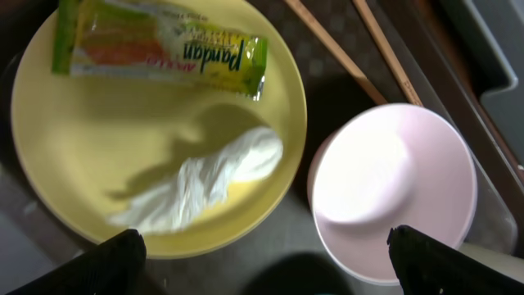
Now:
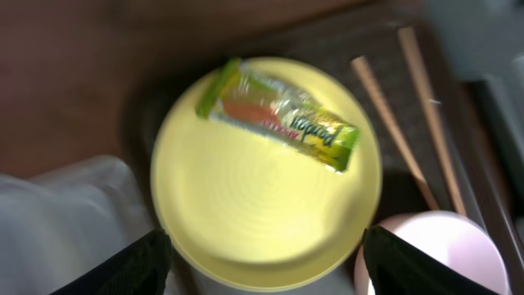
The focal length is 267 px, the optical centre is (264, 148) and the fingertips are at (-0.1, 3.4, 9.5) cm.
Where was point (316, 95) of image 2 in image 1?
[197, 7]
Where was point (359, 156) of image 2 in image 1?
[278, 71]
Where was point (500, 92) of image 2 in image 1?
out of view
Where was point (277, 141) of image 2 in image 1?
[170, 81]
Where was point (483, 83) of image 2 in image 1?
out of view
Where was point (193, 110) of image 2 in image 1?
[47, 68]
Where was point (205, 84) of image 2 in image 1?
[47, 31]
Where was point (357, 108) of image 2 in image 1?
[256, 12]
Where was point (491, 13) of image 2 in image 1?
out of view
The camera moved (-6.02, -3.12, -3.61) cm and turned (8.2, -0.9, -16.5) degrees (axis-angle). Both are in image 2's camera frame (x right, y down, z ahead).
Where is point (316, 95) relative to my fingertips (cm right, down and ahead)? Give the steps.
Match in image 1: (197, 7)
Lens distortion: small
With the camera's turn undone = (197, 7) rotated by (-8.2, 0.9, 16.5) degrees = (240, 41)
Shift in x = 240 − 316 = -76 px
Pixels from centre = 240 − 264 = -24 px
Depth = (focal length × move right − pixels from centre × move ahead) / shift = (267 × (-6.02) − (-24) × (-3.61)) / (-76) = (-1607.34 − 86.64) / (-76) = -1693.98 / (-76) = 22.3 cm
Right of the camera = (x − centre x) × depth / focal length = (316 − 264) × 22.3 / 267 = 4.3 cm
Down from the camera = (y − centre y) × depth / focal length = (95 − 148) × 22.3 / 267 = -4.4 cm
Offset = (right, down, depth) − fingertips = (4.3, -4.4, 22.3) − (-0.1, 3.4, 9.5) = (4.4, -7.8, 12.8) cm
Between the fingers? no
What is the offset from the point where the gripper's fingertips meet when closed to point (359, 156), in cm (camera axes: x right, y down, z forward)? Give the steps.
Match in image 1: (278, 71)
Lens distortion: small
With the camera's turn undone = (278, 71) rotated by (-8.2, 0.9, 16.5) degrees = (297, 118)
Shift in x = 297 − 359 = -62 px
Pixels from centre = 297 − 264 = 33 px
Depth = (focal length × move right − pixels from centre × move ahead) / shift = (267 × (-6.02) − 33 × (-3.61)) / (-62) = (-1607.34 − (-119.13)) / (-62) = -1488.21 / (-62) = 24.0 cm
Right of the camera = (x − centre x) × depth / focal length = (359 − 264) × 24.0 / 267 = 8.5 cm
Down from the camera = (y − centre y) × depth / focal length = (156 − 148) × 24.0 / 267 = 0.7 cm
Offset = (right, down, depth) − fingertips = (8.5, 0.7, 24.0) − (-0.1, 3.4, 9.5) = (8.6, -2.7, 14.5) cm
Between the fingers? no
